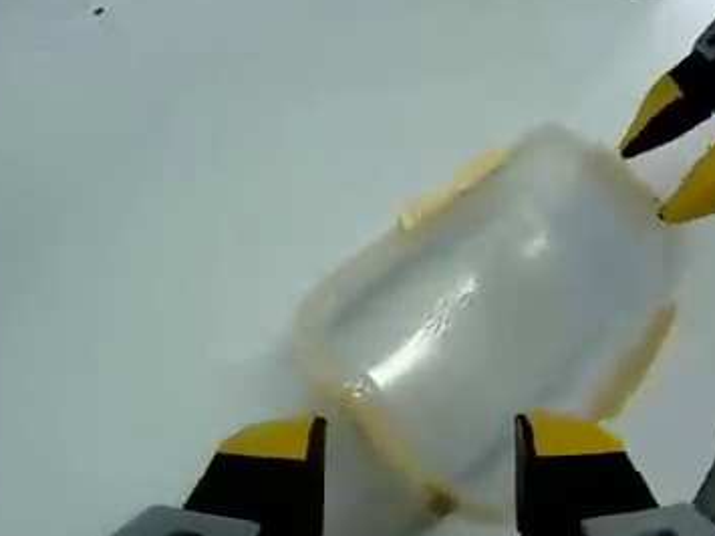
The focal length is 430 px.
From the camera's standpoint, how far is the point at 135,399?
0.19 meters

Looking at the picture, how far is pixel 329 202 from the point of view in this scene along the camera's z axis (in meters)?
0.24

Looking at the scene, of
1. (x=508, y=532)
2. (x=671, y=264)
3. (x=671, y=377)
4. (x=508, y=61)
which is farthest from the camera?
(x=508, y=61)

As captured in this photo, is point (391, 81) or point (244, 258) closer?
point (244, 258)

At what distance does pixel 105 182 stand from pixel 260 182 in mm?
105

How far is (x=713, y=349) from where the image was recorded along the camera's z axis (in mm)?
230

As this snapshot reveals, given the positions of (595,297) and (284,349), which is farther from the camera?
(595,297)

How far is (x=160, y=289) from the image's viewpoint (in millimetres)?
214

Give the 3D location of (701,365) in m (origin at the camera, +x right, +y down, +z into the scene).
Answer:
(0.237, 0.079, 0.224)

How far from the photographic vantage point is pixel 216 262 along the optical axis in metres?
0.22

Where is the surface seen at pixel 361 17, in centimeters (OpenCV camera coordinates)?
(-0.4, -20.7, 31.4)

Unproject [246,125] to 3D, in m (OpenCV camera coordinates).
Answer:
(-0.074, -0.088, 0.259)

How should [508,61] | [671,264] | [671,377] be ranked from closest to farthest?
[671,377] < [671,264] < [508,61]

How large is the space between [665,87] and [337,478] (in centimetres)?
25.3

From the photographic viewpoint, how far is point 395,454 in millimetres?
195

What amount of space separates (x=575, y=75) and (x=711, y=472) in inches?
14.26

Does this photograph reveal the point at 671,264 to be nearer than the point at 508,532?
No

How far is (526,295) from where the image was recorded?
234 mm

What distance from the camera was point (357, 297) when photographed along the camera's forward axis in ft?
0.74

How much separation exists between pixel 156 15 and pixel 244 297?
269mm

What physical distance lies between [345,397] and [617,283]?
7.38 inches

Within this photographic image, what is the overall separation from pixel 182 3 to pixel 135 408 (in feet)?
1.05

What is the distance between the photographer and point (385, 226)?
0.24 metres
